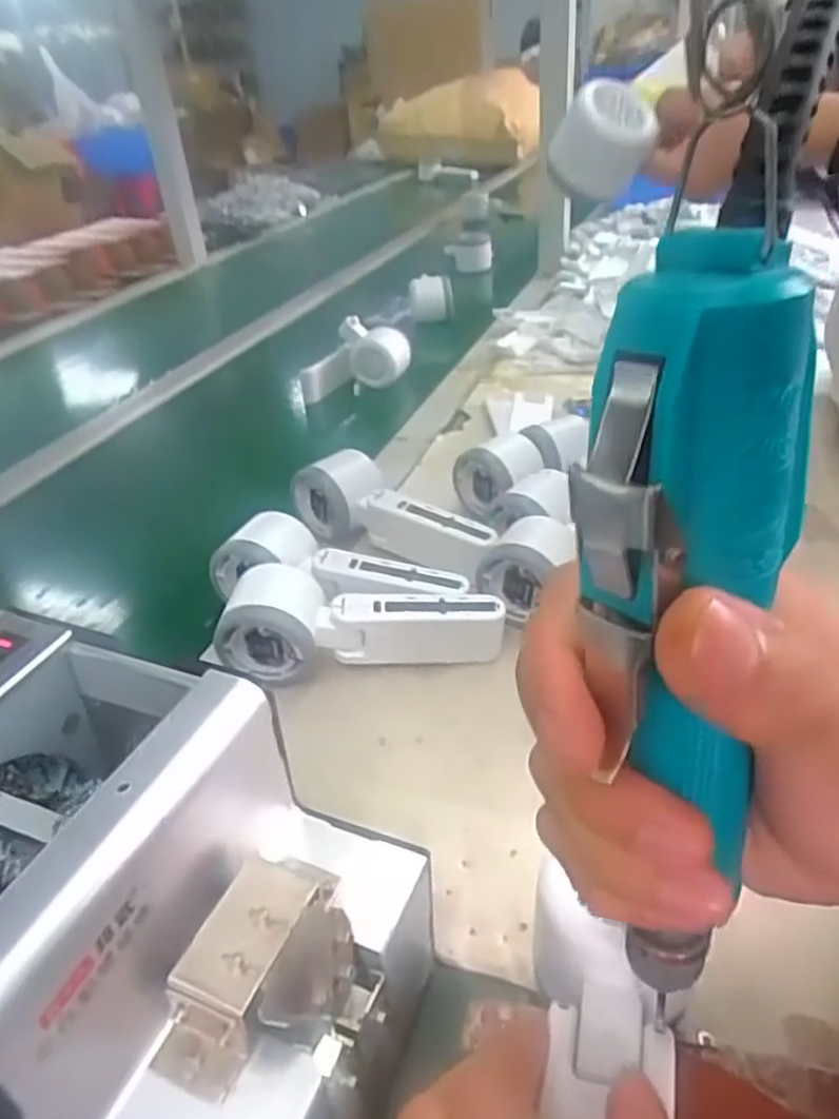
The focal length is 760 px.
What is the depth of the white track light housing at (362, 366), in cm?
84.8
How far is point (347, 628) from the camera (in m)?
0.435
